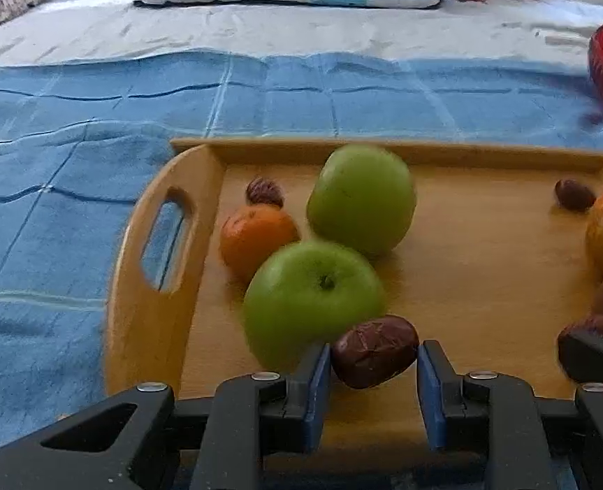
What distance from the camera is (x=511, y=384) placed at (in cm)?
9.5

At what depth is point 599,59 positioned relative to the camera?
0.487 metres

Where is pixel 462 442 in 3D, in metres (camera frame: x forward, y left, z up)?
(0.092, -0.030, -0.038)

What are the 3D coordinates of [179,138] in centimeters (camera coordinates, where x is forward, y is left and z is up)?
(40.5, 9.9, 8.4)

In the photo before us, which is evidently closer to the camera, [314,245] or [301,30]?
[314,245]

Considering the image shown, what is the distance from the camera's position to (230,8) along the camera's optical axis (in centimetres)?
94.8

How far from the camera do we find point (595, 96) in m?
0.534

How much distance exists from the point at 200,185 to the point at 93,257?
0.081m

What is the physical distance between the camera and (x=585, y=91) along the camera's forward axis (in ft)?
1.792

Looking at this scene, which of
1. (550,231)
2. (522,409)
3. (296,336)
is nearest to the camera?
(522,409)

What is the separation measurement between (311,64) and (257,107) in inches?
5.64

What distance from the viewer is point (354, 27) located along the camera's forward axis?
2.671ft

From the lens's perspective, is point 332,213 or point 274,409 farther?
point 332,213

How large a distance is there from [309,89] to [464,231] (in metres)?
0.268

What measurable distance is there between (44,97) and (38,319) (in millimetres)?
331

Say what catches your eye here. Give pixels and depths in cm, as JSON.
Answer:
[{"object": "wrinkled red date", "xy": [375, 351], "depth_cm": 14.7}, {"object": "wooden tray", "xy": [491, 275], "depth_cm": 27.0}]

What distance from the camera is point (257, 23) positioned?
833 mm

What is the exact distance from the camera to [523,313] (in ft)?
0.807
